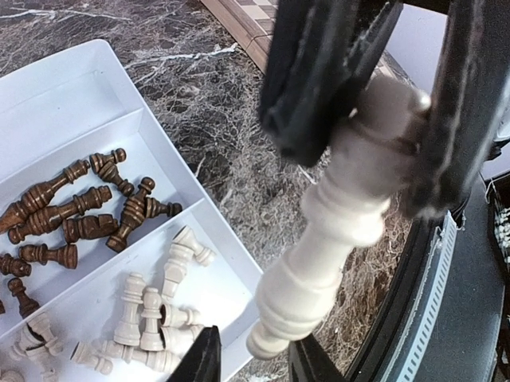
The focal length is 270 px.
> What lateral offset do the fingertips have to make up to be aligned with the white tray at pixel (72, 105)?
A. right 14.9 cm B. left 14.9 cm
B
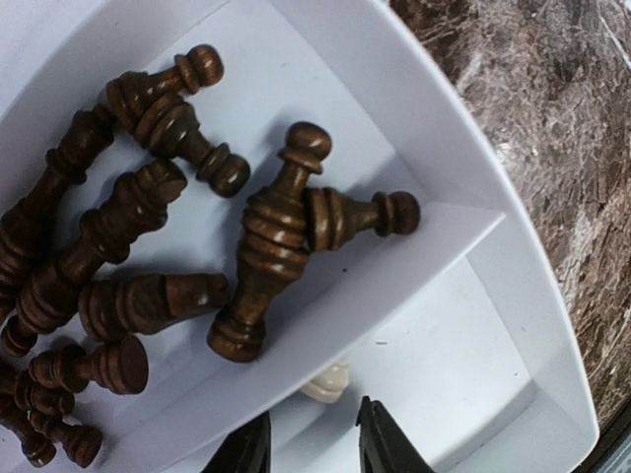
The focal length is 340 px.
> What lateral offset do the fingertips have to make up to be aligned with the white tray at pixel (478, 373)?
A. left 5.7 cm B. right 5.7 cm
B
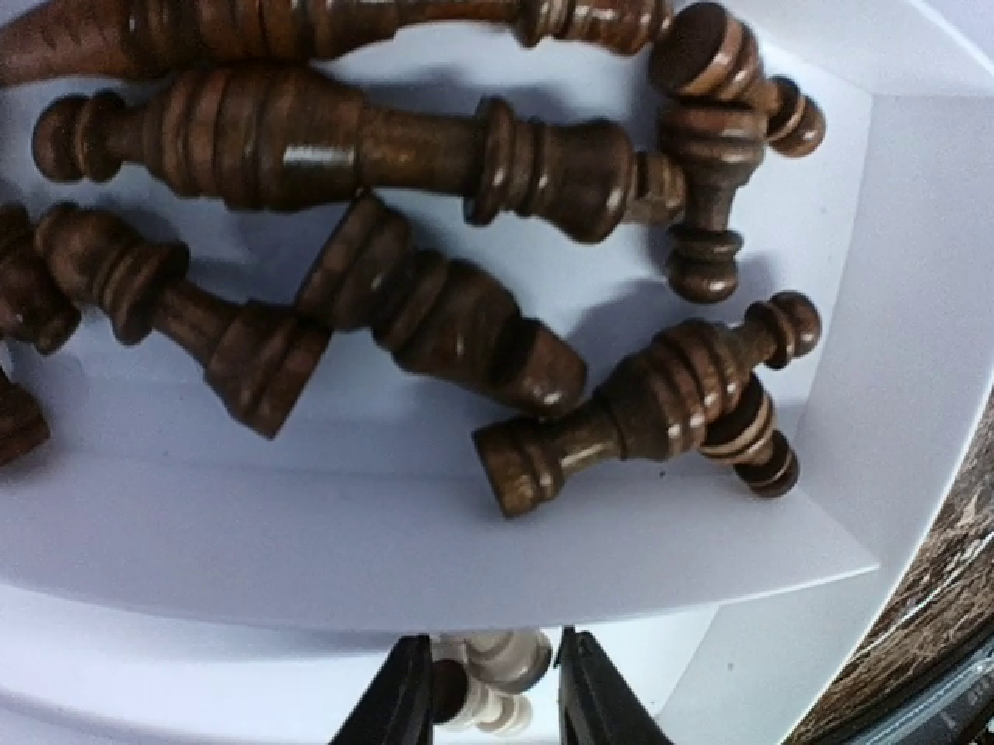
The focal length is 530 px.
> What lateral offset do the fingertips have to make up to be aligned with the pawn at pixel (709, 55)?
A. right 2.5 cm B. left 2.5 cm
A
